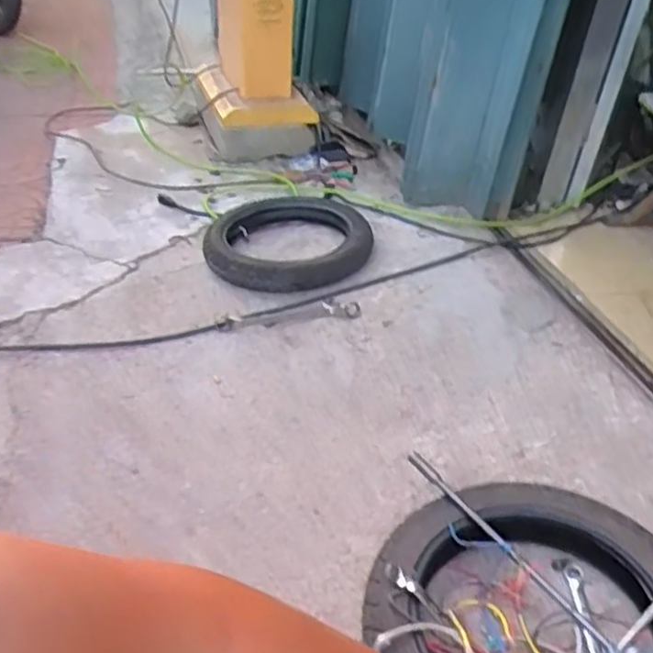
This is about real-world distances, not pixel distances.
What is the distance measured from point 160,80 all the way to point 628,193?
4.627 feet

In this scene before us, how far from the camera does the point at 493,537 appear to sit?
2.620 feet

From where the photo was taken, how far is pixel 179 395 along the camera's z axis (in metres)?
1.07

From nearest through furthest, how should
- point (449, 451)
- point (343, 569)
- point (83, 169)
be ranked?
point (343, 569) → point (449, 451) → point (83, 169)

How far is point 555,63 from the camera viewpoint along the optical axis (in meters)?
1.48

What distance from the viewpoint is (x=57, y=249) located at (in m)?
1.40

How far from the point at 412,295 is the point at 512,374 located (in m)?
0.27

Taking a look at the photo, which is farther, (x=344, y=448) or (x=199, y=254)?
(x=199, y=254)

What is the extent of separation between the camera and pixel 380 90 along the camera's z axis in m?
1.91

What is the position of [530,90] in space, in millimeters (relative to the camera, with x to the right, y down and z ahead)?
(431, -498, 1484)

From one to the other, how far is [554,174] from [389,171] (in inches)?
21.41

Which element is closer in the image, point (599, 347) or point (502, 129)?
point (599, 347)

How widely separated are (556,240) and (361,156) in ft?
2.25

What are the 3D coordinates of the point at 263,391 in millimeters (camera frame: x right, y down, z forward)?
(-96, 99, 1078)

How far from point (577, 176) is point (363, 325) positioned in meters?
0.75

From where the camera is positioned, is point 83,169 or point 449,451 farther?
point 83,169

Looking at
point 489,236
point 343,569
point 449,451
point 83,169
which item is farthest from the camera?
point 83,169

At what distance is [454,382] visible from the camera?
1107mm

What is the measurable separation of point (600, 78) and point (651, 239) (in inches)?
14.84

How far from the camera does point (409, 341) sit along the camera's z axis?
1.20 m

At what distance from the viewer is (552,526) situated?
81.1 cm

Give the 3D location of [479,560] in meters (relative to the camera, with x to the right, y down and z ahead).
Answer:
(0.179, 0.275, 0.825)

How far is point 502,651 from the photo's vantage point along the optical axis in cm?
75.0
